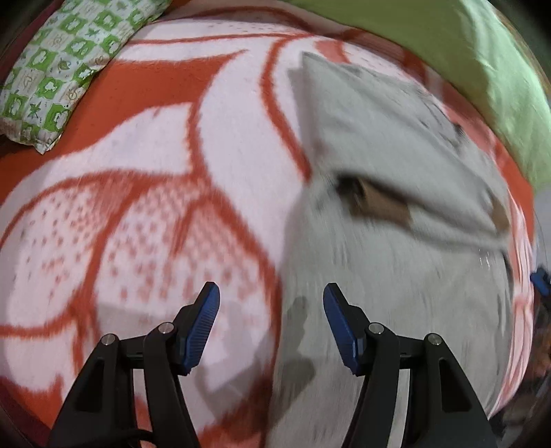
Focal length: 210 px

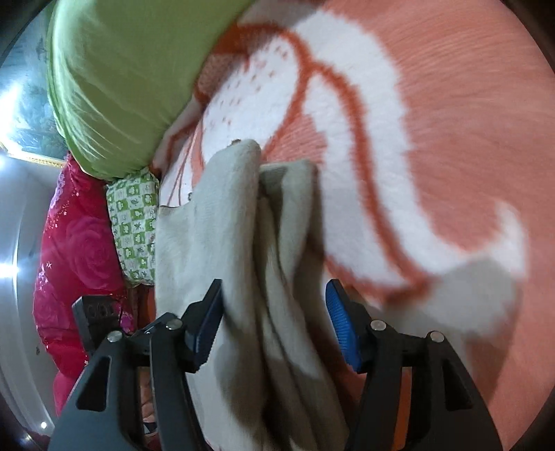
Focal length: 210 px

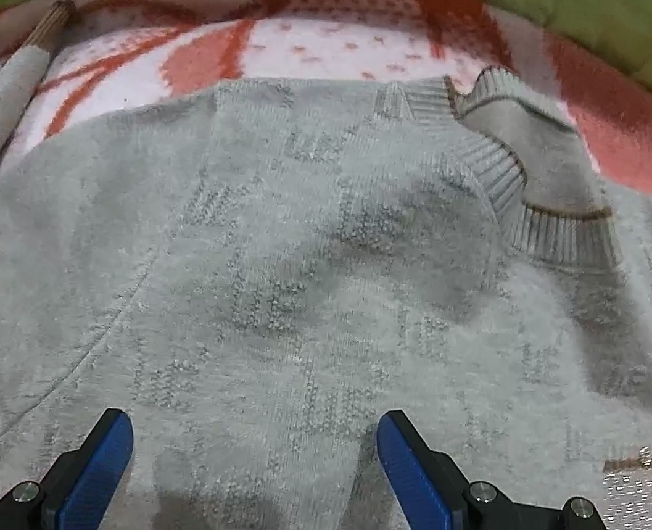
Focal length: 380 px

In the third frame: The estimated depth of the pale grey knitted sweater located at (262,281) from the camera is 13.9 centimeters.
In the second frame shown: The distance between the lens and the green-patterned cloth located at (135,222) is 51.4 centimeters.
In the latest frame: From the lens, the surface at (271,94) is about 17.4 centimeters away.
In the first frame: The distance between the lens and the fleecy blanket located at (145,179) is 15.3 centimeters.
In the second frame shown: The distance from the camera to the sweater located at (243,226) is 12.1 centimeters.
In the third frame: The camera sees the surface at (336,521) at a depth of 10.8 centimeters.
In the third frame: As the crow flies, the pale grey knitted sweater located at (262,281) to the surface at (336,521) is 9.0 centimeters.
